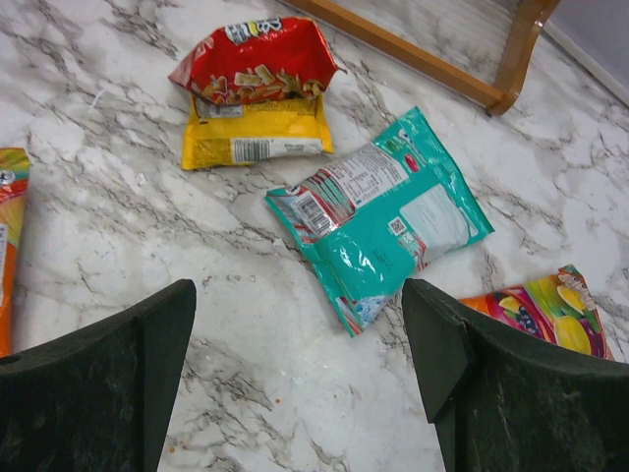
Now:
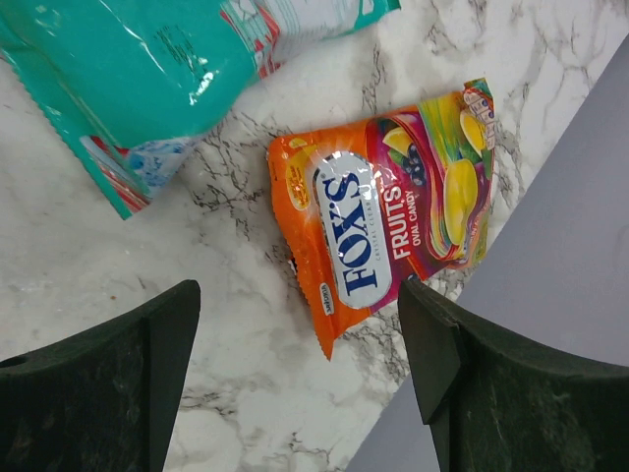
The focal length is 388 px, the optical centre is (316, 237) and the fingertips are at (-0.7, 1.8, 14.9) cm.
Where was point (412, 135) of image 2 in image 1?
[520, 300]
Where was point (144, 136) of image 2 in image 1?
[364, 294]
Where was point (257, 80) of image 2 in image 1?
[415, 271]
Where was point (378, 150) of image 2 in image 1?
[496, 310]
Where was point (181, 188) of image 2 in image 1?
[375, 332]
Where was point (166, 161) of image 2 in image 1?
[372, 308]
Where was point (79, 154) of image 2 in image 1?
[333, 305]
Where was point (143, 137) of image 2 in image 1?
[364, 295]
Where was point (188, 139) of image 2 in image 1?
[383, 297]
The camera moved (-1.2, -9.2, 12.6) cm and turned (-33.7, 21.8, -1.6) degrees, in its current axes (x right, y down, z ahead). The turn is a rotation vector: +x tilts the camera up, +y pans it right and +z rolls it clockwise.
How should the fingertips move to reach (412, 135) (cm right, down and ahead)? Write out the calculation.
Same point in image 1: (520, 300)
Lens distortion: small
Corrected for the turn = (520, 300) rotated by (33.7, -21.8, 1.6) degrees = (363, 68)
Shift in y = 68 - 135 = -67 px
Pixels from centre = 68 - 237 = -169 px
Depth = (focal length · move down - pixels from centre · move ahead) / shift = (388 · (-9.2) - (-169) · 12.6) / (-67) = (-3569.6 - (-2129.4)) / (-67) = -1440.2 / (-67) = 21.5 cm
Right of the camera = (x - centre x) · depth / focal length = (412 - 316) · 21.5 / 388 = 5.3 cm
Down from the camera = (y - centre y) · depth / focal length = (135 - 237) · 21.5 / 388 = -5.7 cm
From the fingertips = (right, down, depth) - fingertips = (5.3, -5.7, 21.5) - (-0.7, 1.8, 14.9) = (6.0, -7.5, 6.6) cm
Between the fingers? no
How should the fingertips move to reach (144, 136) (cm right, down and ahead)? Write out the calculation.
Same point in image 1: (364, 294)
Lens distortion: small
Corrected for the turn = (364, 294) rotated by (33.7, -21.8, 1.6) degrees = (208, 47)
Shift in y = 47 - 136 = -89 px
Pixels from centre = 47 - 237 = -190 px
Depth = (focal length · move down - pixels from centre · move ahead) / shift = (388 · (-9.2) - (-190) · 12.6) / (-89) = (-3569.6 - (-2394)) / (-89) = -1175.6 / (-89) = 13.2 cm
Right of the camera = (x - centre x) · depth / focal length = (144 - 316) · 13.2 / 388 = -5.9 cm
Down from the camera = (y - centre y) · depth / focal length = (136 - 237) · 13.2 / 388 = -3.4 cm
From the fingertips = (right, down, depth) - fingertips = (-5.9, -3.4, 13.2) - (-0.7, 1.8, 14.9) = (-5.2, -5.2, -1.7) cm
Between the fingers? no
